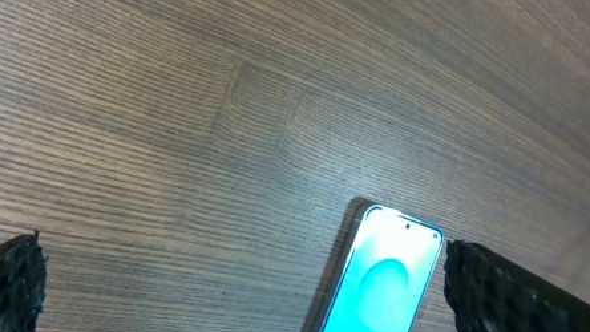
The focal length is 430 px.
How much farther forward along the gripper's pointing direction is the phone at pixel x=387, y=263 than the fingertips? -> The fingertips would draw level with the phone at pixel x=387, y=263 after a forward move of 11.5 cm.
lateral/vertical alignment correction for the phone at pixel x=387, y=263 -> Aiming the tool tip at the phone at pixel x=387, y=263 without moving forward requires 7.9 cm to the right and 11.9 cm down.
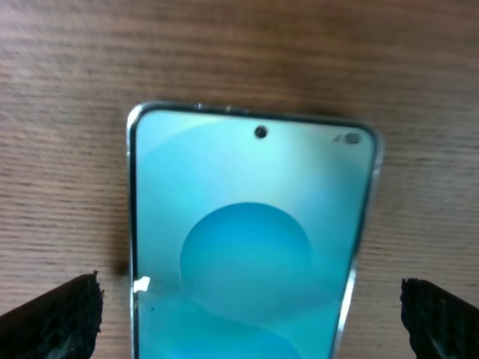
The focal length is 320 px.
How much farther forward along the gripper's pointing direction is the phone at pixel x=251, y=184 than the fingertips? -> The fingertips would draw level with the phone at pixel x=251, y=184 after a forward move of 1.3 cm.
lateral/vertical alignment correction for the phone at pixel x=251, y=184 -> Aiming the tool tip at the phone at pixel x=251, y=184 without moving forward requires 0.1 cm to the left and 3.0 cm up.
